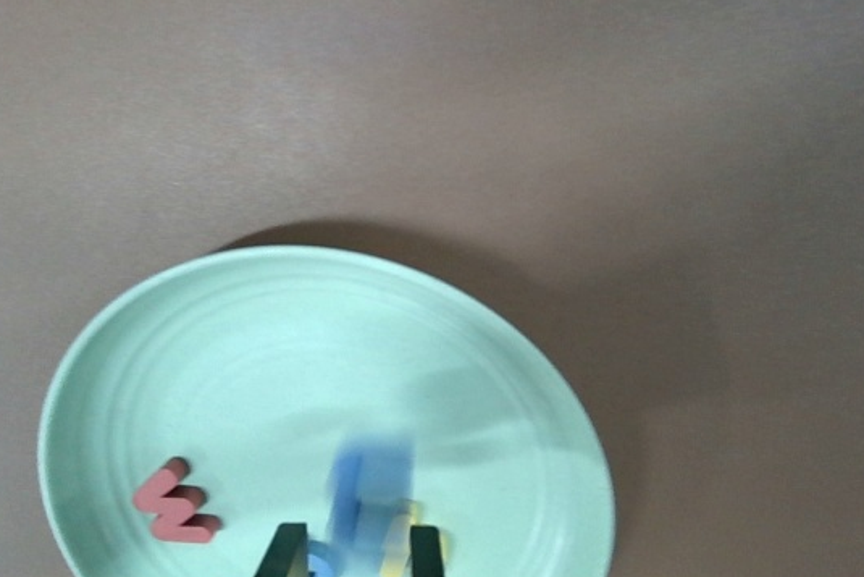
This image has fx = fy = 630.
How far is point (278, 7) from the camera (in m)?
0.180
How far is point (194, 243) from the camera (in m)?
0.211
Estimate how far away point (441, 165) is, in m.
0.192
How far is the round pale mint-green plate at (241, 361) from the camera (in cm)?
21.1
